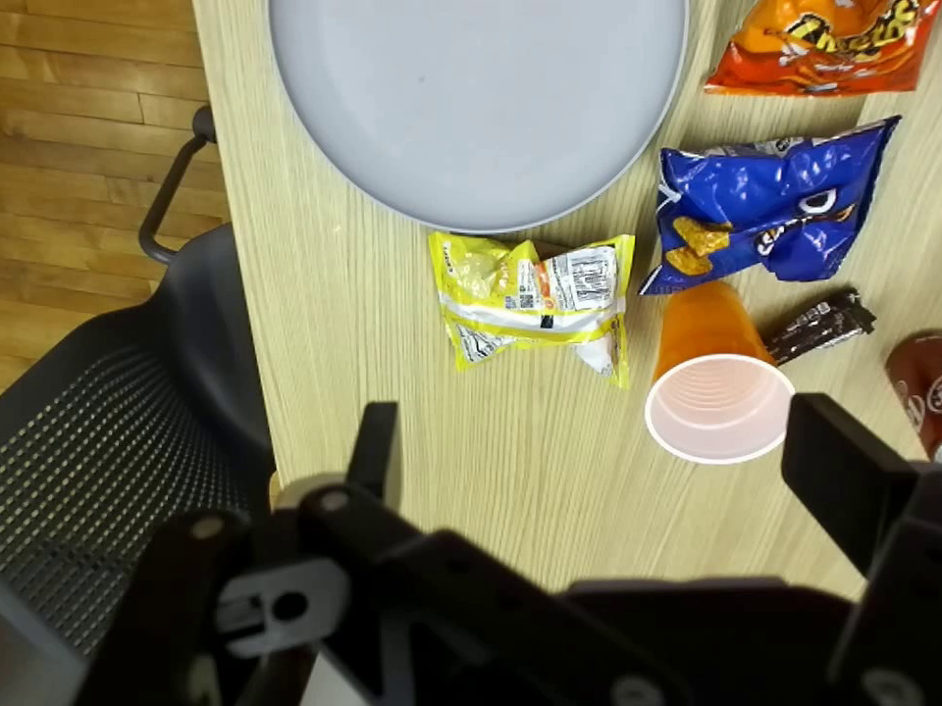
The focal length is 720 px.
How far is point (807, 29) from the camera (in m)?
0.39
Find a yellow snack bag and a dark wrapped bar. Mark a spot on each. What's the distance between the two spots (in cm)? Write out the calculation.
Yellow snack bag: at (536, 298), depth ≈ 51.1 cm
Dark wrapped bar: at (820, 324), depth ≈ 52.2 cm
Gap in the image plane ≈ 20.8 cm
Depth gap = 52.2 − 51.1 = 1.1 cm
Straight-line distance = √(gap in the image plane² + depth gap²) = √(20.8² + 1.1²) = 20.8 cm
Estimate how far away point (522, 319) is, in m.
0.53
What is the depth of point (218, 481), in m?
1.12
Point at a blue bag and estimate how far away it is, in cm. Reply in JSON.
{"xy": [771, 207], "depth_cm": 44.9}
